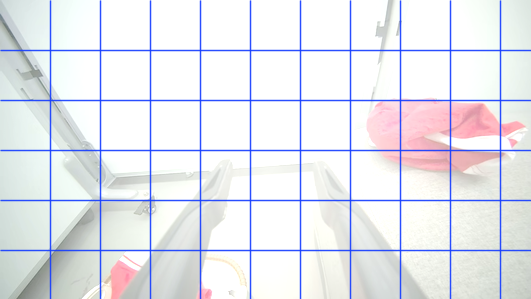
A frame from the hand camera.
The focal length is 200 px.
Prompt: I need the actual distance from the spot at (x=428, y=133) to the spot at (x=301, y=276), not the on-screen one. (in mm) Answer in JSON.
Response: {"estimate_mm": 435}

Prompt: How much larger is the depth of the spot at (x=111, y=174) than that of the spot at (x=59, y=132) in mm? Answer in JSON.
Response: {"estimate_mm": 194}

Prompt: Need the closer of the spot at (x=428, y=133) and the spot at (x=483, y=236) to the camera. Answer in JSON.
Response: {"estimate": "spot at (x=483, y=236)"}

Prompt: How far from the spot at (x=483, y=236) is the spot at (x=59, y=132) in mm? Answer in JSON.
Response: {"estimate_mm": 947}

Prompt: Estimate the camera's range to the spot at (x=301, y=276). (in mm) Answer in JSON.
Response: {"estimate_mm": 492}

